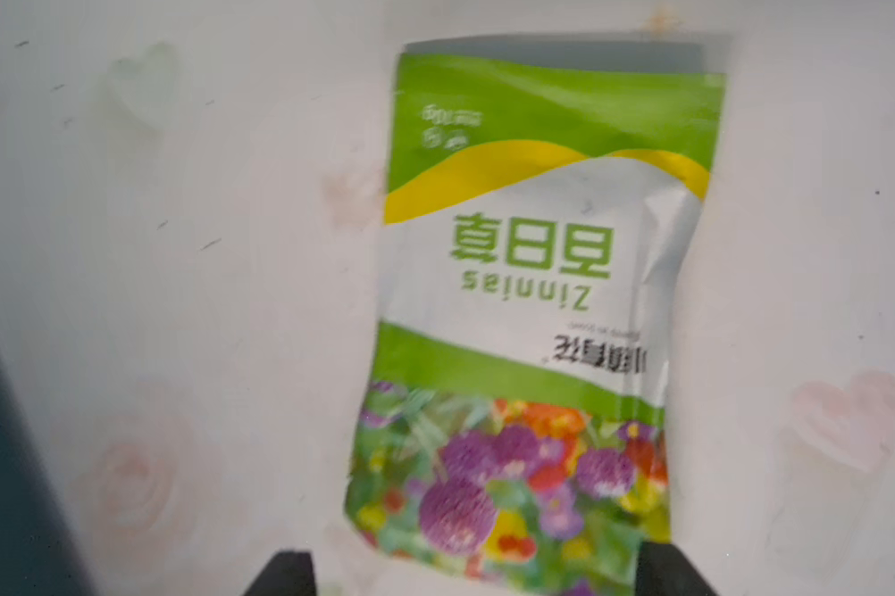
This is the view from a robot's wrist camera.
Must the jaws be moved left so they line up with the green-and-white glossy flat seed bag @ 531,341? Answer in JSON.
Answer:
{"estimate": false}
